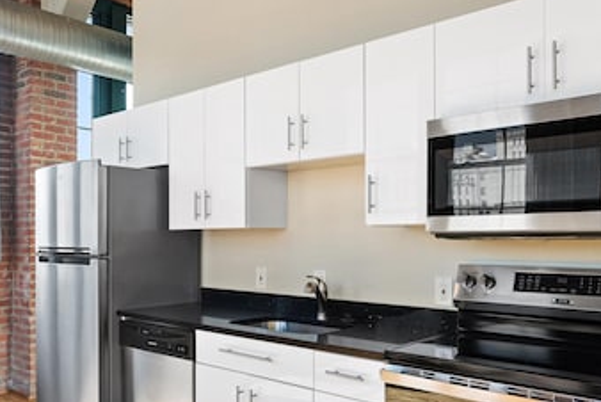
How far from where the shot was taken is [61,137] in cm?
528

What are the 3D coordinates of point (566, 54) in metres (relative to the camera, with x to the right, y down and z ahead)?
(0.89, -0.48, 2.20)

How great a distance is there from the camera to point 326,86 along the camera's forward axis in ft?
9.37

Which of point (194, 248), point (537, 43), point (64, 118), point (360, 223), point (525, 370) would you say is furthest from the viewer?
point (64, 118)

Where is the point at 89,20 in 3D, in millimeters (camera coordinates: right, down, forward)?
(-2020, -1705, 5763)

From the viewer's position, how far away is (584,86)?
7.06 ft

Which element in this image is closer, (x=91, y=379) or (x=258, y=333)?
(x=258, y=333)

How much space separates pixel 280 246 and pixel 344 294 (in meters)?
0.53

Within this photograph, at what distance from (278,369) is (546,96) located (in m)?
1.47

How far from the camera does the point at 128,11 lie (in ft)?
20.0

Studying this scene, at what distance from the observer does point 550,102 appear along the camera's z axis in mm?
2136

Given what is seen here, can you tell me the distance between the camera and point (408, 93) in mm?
2578

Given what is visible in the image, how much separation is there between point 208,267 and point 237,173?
2.96 feet

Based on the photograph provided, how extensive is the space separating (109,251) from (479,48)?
2.15m

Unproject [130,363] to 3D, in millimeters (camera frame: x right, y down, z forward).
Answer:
(-968, 925, 3262)

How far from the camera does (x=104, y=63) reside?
16.0ft

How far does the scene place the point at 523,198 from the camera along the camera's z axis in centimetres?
220

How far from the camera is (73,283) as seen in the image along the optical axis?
3.41m

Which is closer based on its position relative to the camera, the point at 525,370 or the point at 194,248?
the point at 525,370

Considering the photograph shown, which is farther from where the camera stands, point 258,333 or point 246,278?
point 246,278

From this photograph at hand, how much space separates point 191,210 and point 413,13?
5.06ft

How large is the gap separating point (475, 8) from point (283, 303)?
69.3 inches

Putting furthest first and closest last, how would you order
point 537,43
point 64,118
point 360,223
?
point 64,118 → point 360,223 → point 537,43
